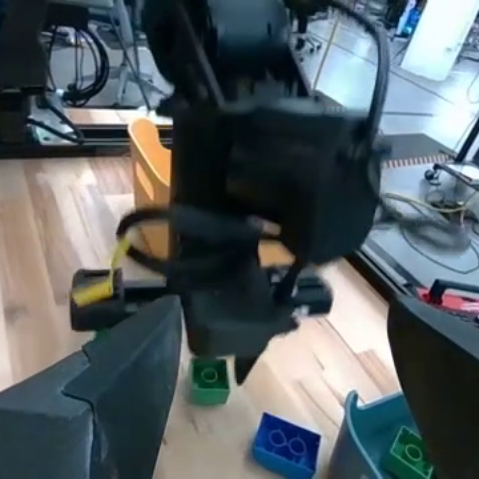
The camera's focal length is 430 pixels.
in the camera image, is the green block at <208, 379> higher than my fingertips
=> No.
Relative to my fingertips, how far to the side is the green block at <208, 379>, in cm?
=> Just about 3.9 centimetres to the left.
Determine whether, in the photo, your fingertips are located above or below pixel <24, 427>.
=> In the photo, the fingertips are above pixel <24, 427>.
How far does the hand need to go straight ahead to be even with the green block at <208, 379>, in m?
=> 0.198 metres forward.
